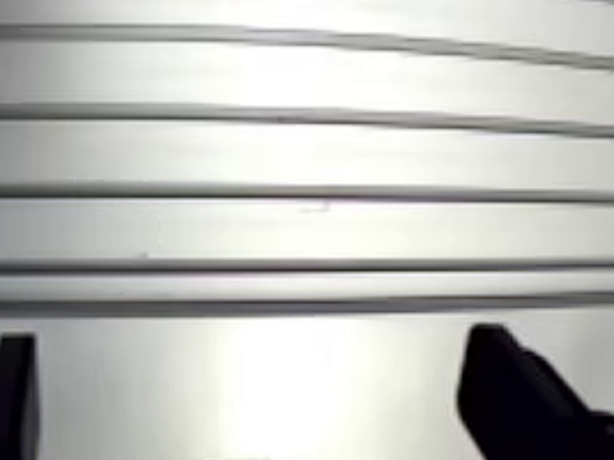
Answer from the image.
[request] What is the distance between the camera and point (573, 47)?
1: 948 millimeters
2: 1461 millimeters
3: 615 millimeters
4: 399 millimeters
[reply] 3
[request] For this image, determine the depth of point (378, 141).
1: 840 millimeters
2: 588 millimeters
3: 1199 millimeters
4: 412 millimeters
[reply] 2
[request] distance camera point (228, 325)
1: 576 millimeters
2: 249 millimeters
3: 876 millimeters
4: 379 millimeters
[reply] 1
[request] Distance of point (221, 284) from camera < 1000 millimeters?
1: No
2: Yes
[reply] 2
